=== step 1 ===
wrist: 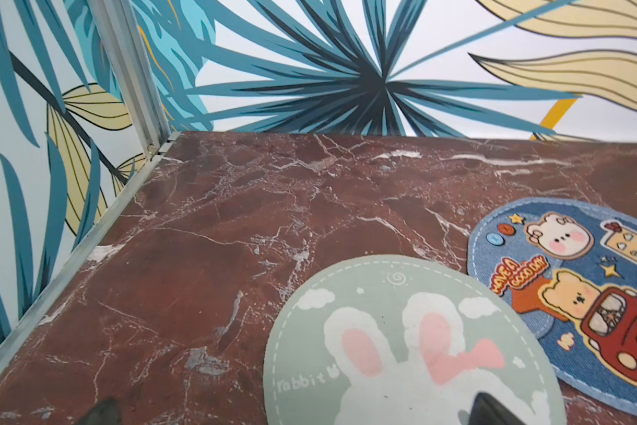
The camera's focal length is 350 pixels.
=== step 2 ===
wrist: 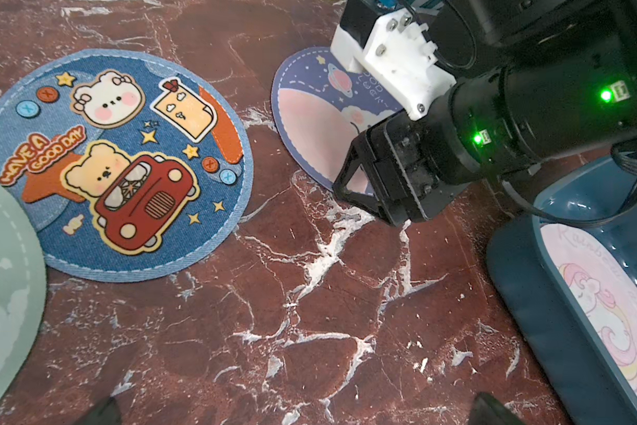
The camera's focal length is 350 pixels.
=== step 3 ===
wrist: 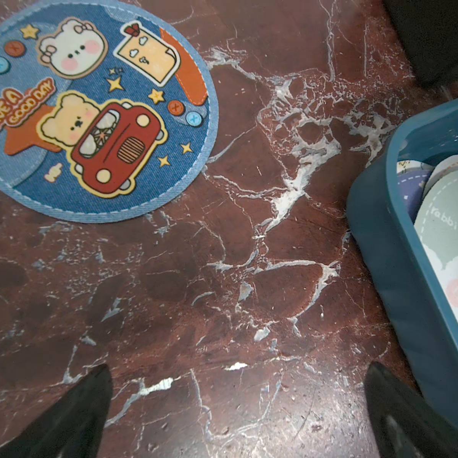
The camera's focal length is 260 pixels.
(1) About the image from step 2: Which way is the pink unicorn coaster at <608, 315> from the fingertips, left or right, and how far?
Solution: right by 31.9 centimetres
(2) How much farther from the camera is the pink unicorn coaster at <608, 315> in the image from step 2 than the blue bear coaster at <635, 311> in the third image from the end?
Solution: 11.1 centimetres
